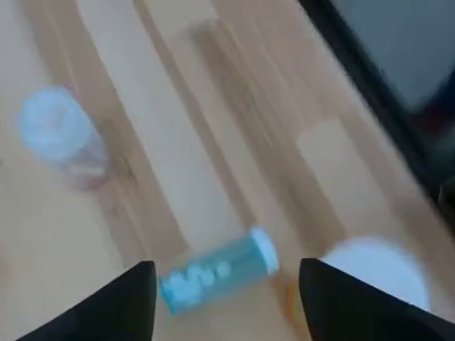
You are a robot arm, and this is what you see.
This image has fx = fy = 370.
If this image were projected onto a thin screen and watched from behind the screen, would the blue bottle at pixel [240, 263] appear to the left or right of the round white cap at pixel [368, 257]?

right

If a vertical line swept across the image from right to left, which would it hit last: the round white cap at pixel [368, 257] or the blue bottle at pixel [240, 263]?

the blue bottle

